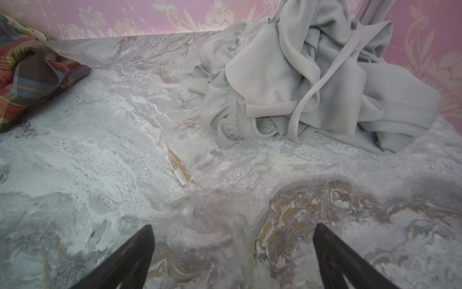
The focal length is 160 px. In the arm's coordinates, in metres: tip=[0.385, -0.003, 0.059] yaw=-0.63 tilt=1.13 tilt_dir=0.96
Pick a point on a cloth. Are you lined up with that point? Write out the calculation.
Cloth: at (312, 82)
Going straight down, the gripper lands at: (232, 245)
Offset right in the image ≈ 0.077 m
Offset up in the image ≈ 0.115 m
Image right, in the arm's axes = (cos(yaw), sin(yaw)) = (cos(-0.63), sin(-0.63)) = (0.808, -0.589)
Image up, in the arm's axes = (-sin(yaw), cos(yaw)) = (0.589, 0.808)
Move = offset right · image right + offset up · image up = 0.077 · (0.808, -0.589) + 0.115 · (0.589, 0.808) = (0.130, 0.048) m
Goal = tip + move = (0.385, -0.003) + (0.130, 0.048) = (0.515, 0.045) m
Distance to move = √(0.130² + 0.048²) = 0.139 m
Lined up (within 0.02 m)? 0.139 ≥ 0.02, so no
